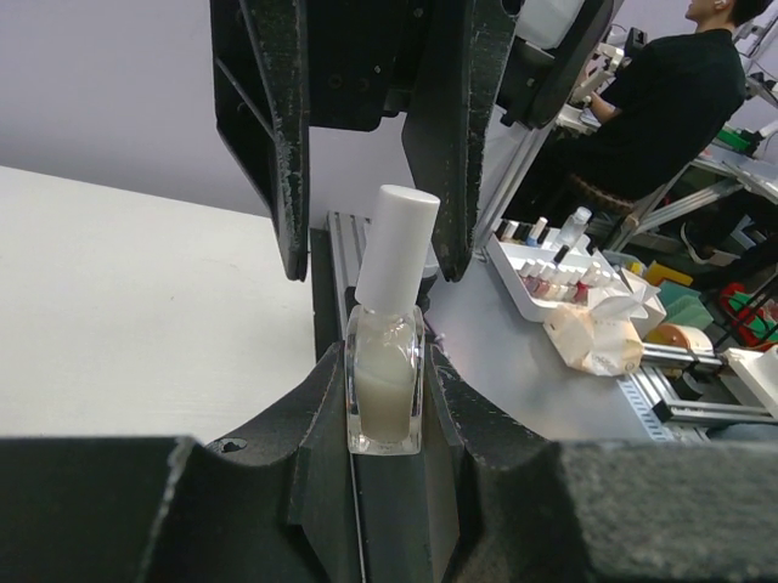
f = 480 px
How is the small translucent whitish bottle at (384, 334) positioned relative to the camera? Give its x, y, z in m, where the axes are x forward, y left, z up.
[0.124, 0.002, -0.009]
